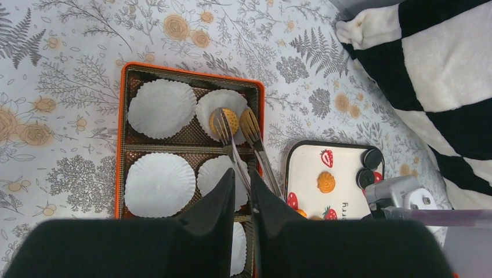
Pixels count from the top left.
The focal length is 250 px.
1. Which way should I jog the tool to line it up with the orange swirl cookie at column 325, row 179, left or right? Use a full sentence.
Relative to my fingers, the orange swirl cookie at column 325, row 179 is on my right.
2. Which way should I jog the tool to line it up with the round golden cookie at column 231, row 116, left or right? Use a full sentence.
Relative to my fingers, the round golden cookie at column 231, row 116 is on my left.
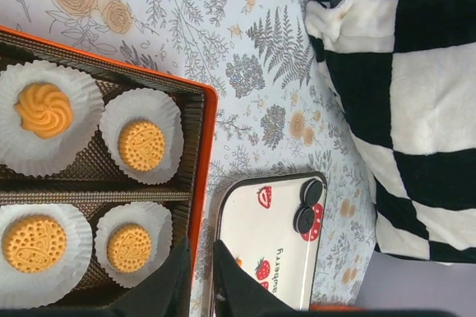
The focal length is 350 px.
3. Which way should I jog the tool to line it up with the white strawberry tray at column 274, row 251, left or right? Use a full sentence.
Relative to my fingers, the white strawberry tray is on my right.
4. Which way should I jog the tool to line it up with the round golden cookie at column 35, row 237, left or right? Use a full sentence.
Relative to my fingers, the round golden cookie at column 35, row 237 is on my left.
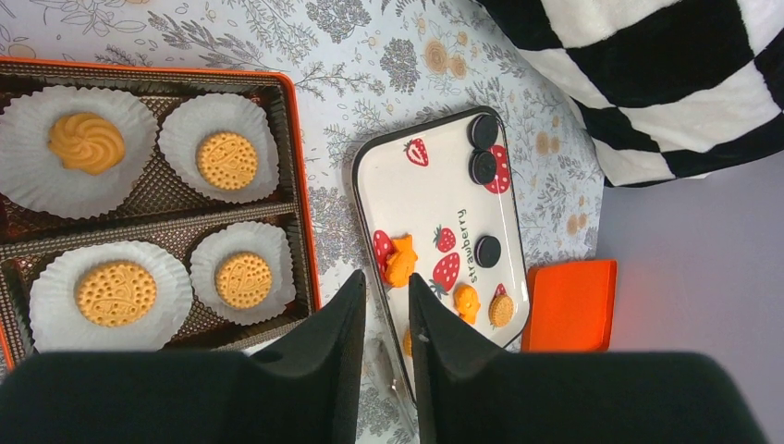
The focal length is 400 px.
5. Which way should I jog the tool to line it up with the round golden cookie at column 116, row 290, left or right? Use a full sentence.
Relative to my fingers, the round golden cookie at column 116, row 290 is on my left.
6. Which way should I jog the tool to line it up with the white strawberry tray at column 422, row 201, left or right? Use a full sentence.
Relative to my fingers, the white strawberry tray is on my right.
